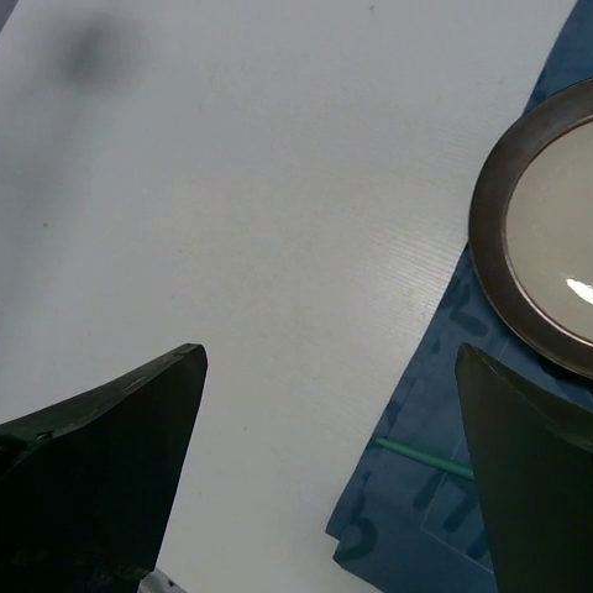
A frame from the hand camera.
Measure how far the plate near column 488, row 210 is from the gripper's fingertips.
24.6cm

